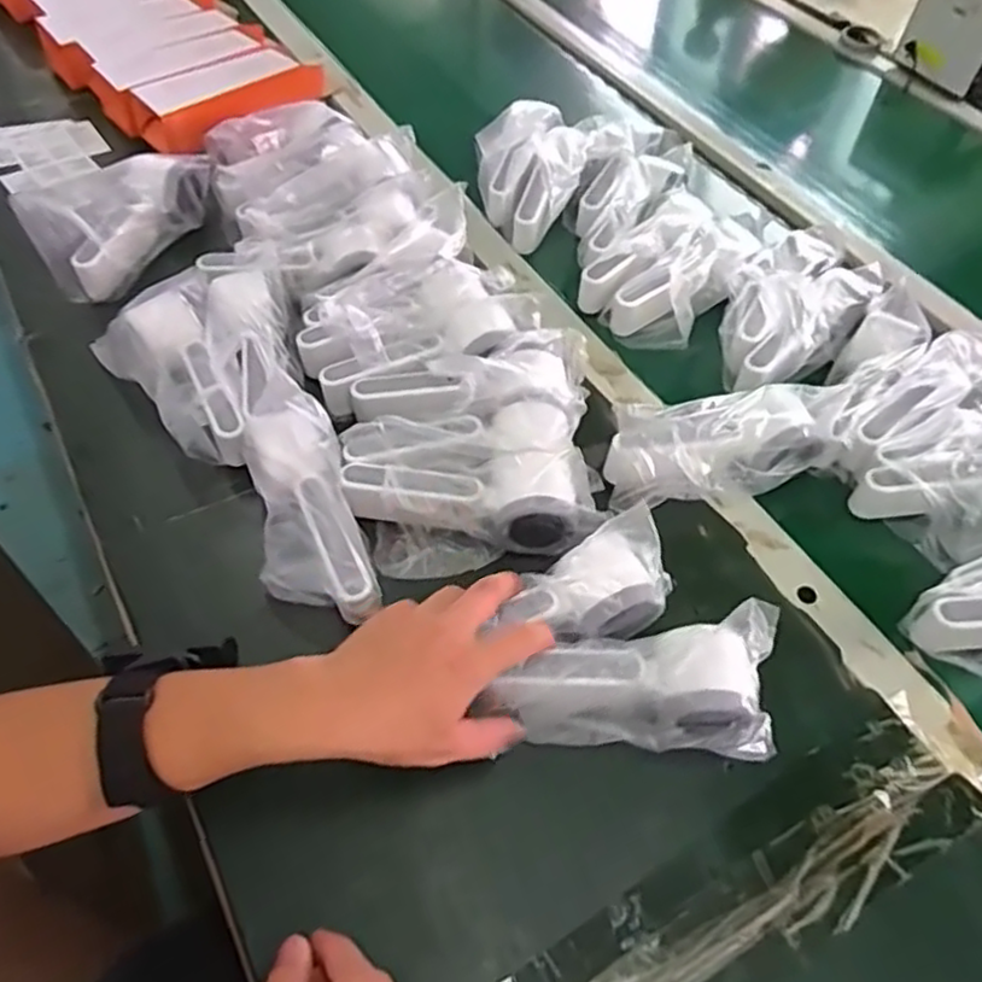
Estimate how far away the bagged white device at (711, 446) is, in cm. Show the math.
Edges: (604, 462), (835, 427)
Physical size ≈ 17.6 cm
Apparent size = √((835 − 604)² + (462 − 427)²) = 234 px
Focal length ≈ 770 px
Distance = focal length × physical size / apparent size = 770 × 17.6 / 234 = 57.9 cm
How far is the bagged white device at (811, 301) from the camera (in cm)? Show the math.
Edges: (834, 244), (731, 391)
Physical size ≈ 15.9 cm
Apparent size = √((834 − 731)² + (391 − 244)²) = 179 px
Distance = focal length × physical size / apparent size = 770 × 15.9 / 179 = 68.4 cm
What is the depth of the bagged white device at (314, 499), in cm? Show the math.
Edges: (275, 369), (349, 625)
Physical size ≈ 18.4 cm
Apparent size = √((349 − 275)² + (625 − 369)²) = 266 px
Distance = focal length × physical size / apparent size = 770 × 18.4 / 266 = 53.3 cm
